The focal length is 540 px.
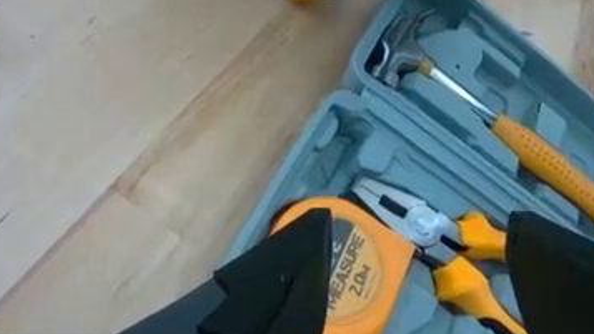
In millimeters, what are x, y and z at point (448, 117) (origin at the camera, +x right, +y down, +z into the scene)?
(82, -27, 284)

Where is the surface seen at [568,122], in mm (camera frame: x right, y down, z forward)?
(184, -30, 342)

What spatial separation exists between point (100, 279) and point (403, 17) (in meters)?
0.20

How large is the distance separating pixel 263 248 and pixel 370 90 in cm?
18.4

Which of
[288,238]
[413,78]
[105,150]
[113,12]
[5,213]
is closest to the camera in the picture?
[288,238]

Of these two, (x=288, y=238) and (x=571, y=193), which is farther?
(x=571, y=193)

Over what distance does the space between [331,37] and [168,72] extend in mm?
94

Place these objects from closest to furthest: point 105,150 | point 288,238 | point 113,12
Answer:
1. point 288,238
2. point 105,150
3. point 113,12

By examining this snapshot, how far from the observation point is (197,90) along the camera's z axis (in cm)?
25.1

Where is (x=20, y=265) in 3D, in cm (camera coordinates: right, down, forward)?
(-9.2, 3.3, 20.0)

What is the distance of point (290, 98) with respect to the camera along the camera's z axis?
271 mm

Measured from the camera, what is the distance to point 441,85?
291 mm

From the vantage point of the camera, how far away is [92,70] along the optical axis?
0.23 metres

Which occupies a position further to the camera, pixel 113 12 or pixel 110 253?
pixel 113 12

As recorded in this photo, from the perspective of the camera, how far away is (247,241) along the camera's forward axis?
8.44 inches

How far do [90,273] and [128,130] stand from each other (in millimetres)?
59

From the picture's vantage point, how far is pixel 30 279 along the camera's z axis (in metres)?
0.20

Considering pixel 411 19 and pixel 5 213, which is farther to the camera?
pixel 411 19

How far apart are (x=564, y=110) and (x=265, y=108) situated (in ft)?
0.70

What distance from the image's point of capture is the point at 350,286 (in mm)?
213

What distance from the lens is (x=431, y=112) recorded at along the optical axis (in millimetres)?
284

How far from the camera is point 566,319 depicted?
78 millimetres

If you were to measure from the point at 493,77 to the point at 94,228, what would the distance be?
0.788 feet
